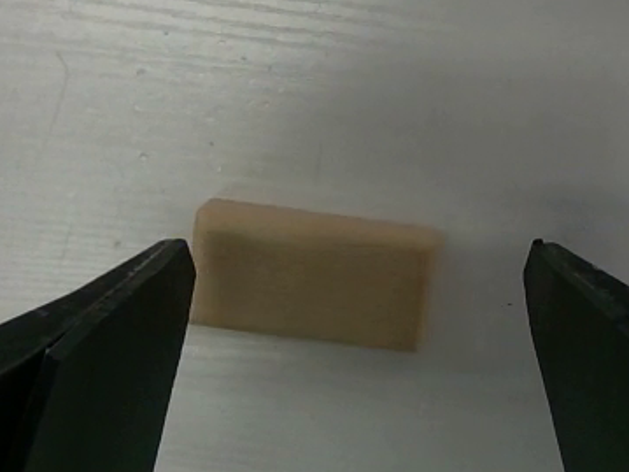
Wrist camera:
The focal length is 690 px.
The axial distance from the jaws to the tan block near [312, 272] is 1.3 centimeters.
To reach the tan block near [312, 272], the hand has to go left.
